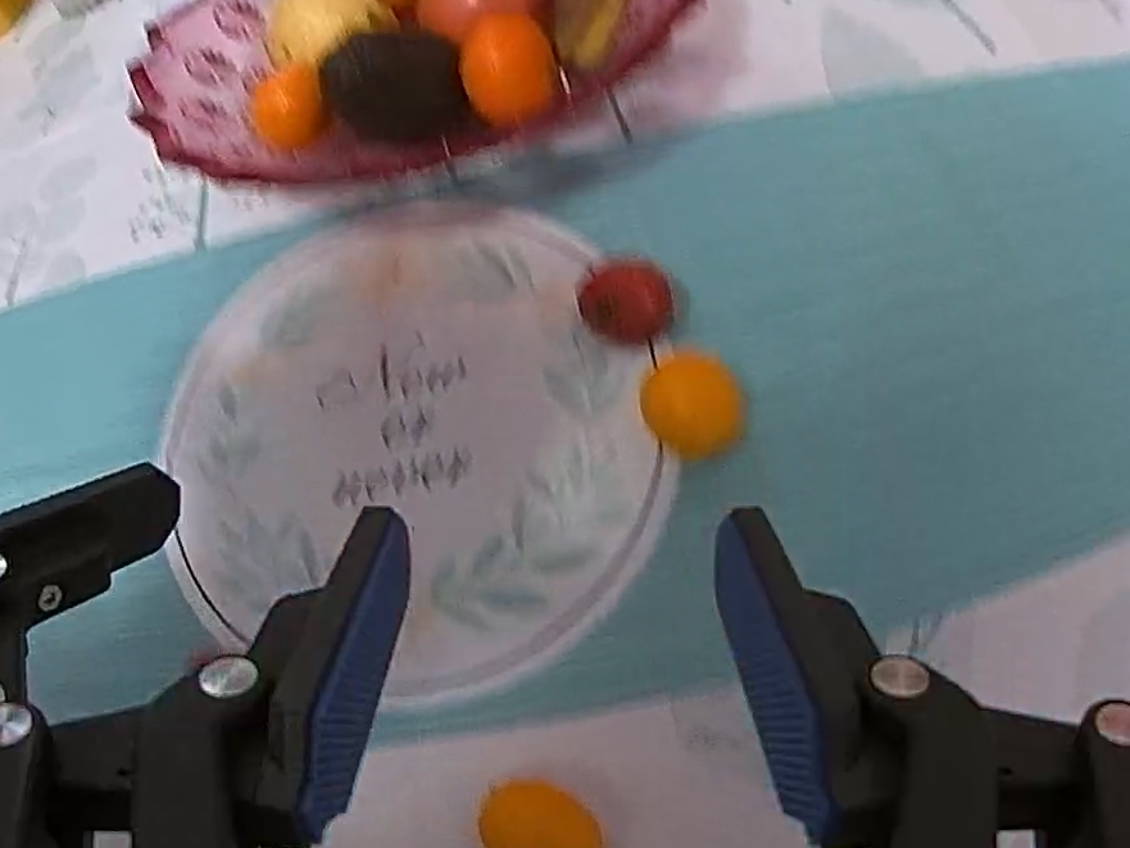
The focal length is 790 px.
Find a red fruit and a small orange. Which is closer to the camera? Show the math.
Red fruit: pixel (625, 298), depth ≈ 26.3 cm
Small orange: pixel (504, 60), depth ≈ 30.0 cm
Comparison: 26.3 < 30.0
Closer to the camera: red fruit
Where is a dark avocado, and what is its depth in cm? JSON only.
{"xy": [398, 89], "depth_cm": 29.7}
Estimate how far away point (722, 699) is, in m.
0.212
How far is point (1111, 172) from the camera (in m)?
0.298
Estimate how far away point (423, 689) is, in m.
0.224
